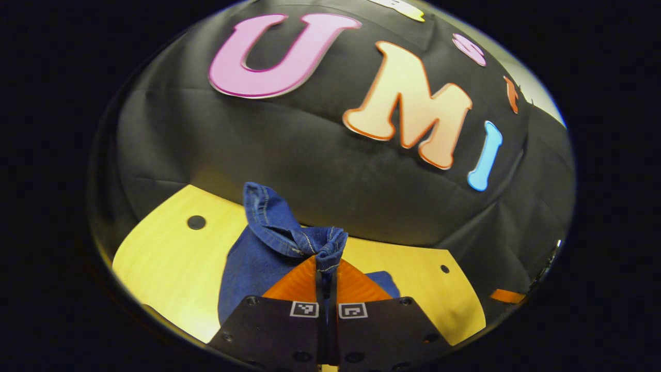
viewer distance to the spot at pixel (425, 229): 50 cm
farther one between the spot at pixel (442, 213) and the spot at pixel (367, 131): The spot at pixel (442, 213)
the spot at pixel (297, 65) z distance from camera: 25 cm
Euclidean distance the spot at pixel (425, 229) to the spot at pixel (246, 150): 62 cm
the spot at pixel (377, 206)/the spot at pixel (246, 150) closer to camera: The spot at pixel (246, 150)
